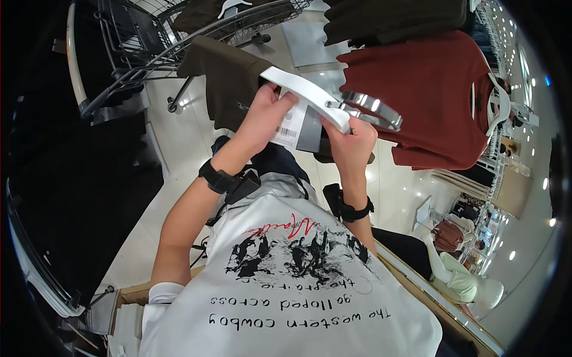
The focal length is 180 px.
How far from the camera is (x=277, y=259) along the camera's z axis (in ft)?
0.77

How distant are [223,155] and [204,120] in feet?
3.26

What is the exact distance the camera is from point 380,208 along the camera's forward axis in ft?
7.61

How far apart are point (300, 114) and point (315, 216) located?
18.0 centimetres

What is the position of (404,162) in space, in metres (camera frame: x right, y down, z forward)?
(0.443, -0.062, 0.576)

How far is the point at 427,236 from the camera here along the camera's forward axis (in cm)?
106.0

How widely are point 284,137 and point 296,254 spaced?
0.18m

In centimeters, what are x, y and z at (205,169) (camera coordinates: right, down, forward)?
(-12.1, -1.5, 25.7)

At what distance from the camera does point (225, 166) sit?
261 millimetres

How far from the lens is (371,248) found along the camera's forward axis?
33.2cm

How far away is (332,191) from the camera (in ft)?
1.15

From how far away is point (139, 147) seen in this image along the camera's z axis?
0.95m

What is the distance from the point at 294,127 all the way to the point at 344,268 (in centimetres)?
21.9

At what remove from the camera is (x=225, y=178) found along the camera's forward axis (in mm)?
262

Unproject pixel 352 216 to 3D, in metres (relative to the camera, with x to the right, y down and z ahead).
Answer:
(0.120, 0.067, 0.311)

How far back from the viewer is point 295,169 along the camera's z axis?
1.812 ft
